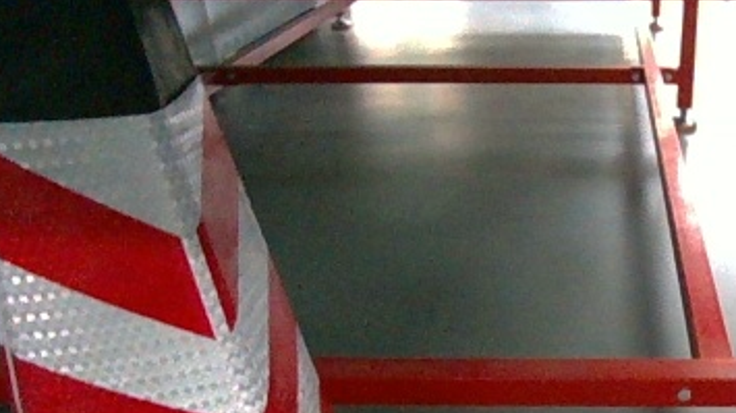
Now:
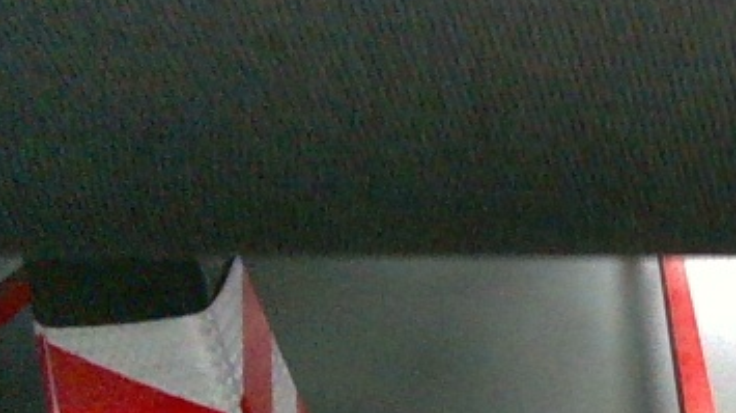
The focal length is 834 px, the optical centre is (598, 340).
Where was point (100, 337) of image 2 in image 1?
[33, 136]
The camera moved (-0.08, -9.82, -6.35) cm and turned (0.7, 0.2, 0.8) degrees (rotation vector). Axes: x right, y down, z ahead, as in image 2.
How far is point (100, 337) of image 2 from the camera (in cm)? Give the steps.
Match in image 1: (33, 136)
Lens distortion: small
Without the rotation = (33, 136) rotated by (-0.7, -0.2, -0.8) degrees = (28, 154)
Shift in y = 154 − 337 = -183 px
Pixels from centre = 154 − 340 = -186 px
Depth = (focal length × move down − pixels from centre × move ahead) ÷ shift = (834 × (-9.82) − (-186) × (-6.35)) ÷ (-183) = (-8189.88 − 1181.1) ÷ (-183) = -9370.98 ÷ (-183) = 51.2 cm
